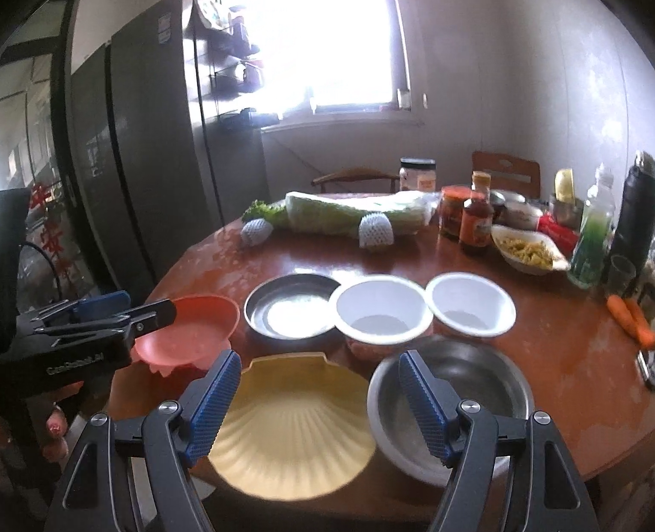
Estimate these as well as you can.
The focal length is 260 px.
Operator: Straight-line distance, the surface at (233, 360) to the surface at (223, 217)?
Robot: 106.0 centimeters
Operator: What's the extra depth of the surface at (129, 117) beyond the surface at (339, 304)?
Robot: 47.8 centimeters
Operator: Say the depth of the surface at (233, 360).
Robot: 10.3 centimeters
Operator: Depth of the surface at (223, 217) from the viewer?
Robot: 105.2 centimeters
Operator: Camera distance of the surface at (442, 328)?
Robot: 24.3 centimeters
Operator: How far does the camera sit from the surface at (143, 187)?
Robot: 92.3 centimeters
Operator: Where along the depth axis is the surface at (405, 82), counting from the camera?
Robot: 119.4 centimeters
